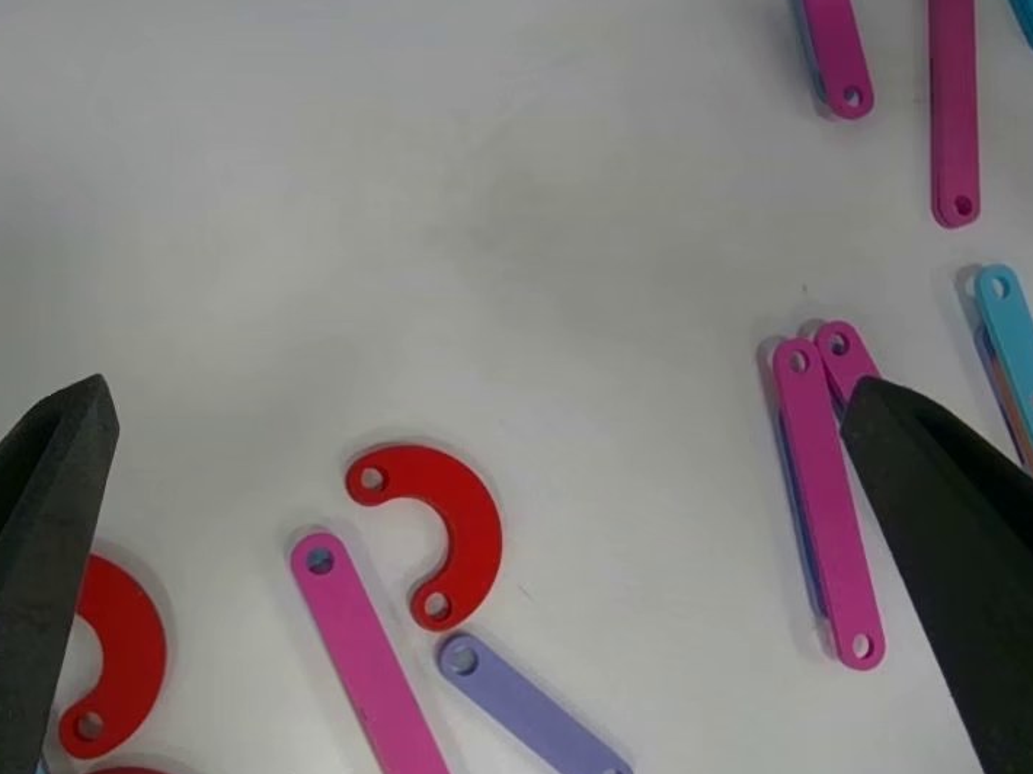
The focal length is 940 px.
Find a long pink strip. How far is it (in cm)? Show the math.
Location: (814, 448)
Opposite edges: (796, 340), (859, 668)
Span in pixels = √((859 - 796)² + (668 - 340)²) = 334 px
True span ≈ 12.9 cm
Depth = focal length · true span / span in pixels = 940 · 12.9 / 334 = 36.3 cm
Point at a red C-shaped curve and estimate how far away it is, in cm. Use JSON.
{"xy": [400, 470], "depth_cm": 33.9}
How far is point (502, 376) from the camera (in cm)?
35.5
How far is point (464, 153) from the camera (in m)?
0.363
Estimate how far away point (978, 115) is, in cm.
40.9
